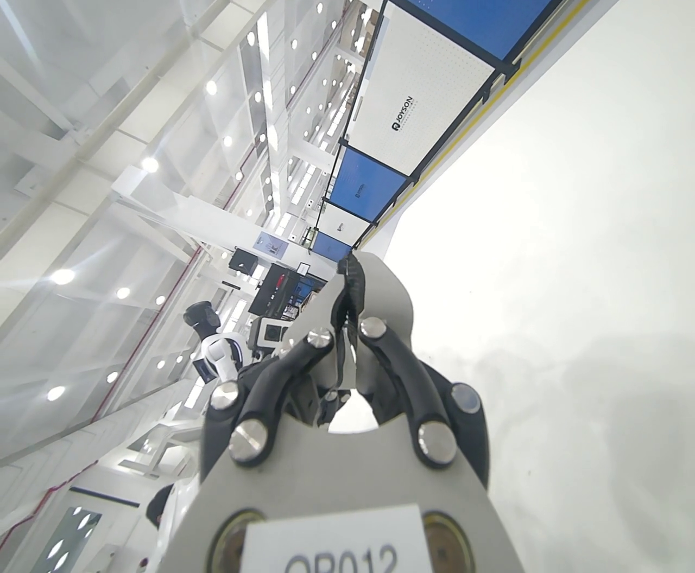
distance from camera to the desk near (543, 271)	0.198 m.
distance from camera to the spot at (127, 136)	4.416 m.
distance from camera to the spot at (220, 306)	6.454 m.
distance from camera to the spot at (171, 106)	4.566 m.
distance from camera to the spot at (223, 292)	6.537 m.
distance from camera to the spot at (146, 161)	4.569 m.
